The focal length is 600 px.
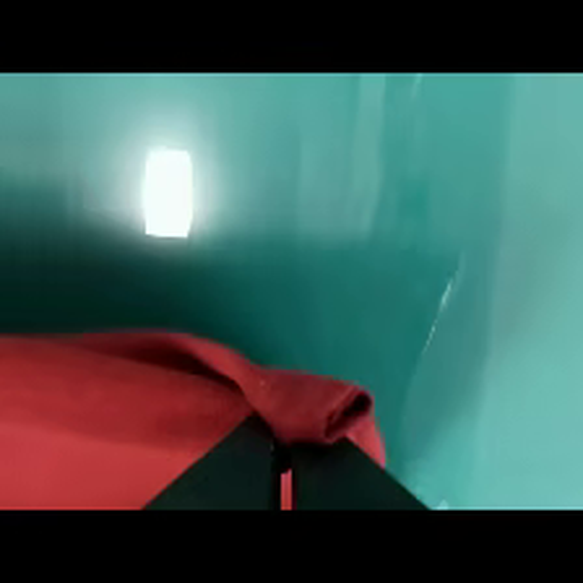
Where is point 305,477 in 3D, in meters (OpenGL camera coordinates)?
(0.011, -0.031, -0.121)

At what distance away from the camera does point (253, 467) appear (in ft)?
0.40

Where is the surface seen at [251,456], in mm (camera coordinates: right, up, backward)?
(0, -28, -126)

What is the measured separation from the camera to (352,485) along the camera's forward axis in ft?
0.36

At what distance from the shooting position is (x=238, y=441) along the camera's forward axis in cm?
13.3

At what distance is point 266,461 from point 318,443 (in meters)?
0.01

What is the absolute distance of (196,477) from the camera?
0.379 feet

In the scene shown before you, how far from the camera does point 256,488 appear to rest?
11.4 centimetres

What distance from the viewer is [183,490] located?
110 mm

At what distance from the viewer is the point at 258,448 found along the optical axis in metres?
0.13

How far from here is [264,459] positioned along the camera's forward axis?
12.6 centimetres

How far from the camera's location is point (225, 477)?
11.5 cm

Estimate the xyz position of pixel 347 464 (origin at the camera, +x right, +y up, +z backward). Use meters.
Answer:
(0.019, -0.028, -0.120)
